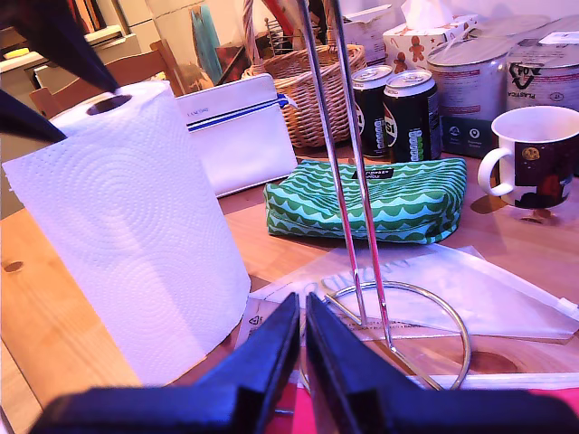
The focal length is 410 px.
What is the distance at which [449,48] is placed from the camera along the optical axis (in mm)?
528

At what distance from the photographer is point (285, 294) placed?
401mm

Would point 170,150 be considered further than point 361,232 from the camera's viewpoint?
No

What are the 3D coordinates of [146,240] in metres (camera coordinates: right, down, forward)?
(-0.107, 0.015, 0.294)

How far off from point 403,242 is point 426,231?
3.0 cm

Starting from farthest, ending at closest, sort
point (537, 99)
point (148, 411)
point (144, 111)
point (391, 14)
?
point (391, 14) → point (537, 99) → point (144, 111) → point (148, 411)

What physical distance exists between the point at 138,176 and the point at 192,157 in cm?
5.1

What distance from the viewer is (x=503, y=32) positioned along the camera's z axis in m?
0.527

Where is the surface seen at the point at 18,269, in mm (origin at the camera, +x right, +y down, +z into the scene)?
(-382, 70, 566)

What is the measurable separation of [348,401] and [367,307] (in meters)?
0.301

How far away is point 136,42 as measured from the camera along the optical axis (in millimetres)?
2019

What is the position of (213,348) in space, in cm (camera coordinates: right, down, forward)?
(-7.3, 11.5, 36.5)

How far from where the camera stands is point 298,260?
1.440 feet

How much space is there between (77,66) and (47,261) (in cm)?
35.4

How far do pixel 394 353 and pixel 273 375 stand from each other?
261 mm

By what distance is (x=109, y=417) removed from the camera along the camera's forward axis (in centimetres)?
5.3

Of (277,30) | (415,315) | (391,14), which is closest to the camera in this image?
(415,315)

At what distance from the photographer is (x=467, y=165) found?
51.6 cm

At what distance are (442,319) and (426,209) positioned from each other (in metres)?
0.103

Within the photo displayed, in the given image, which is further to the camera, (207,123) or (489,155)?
(207,123)

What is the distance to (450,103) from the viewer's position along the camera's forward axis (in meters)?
0.507

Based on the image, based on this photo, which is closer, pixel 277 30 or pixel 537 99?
pixel 537 99

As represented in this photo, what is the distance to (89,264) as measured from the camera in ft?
0.939
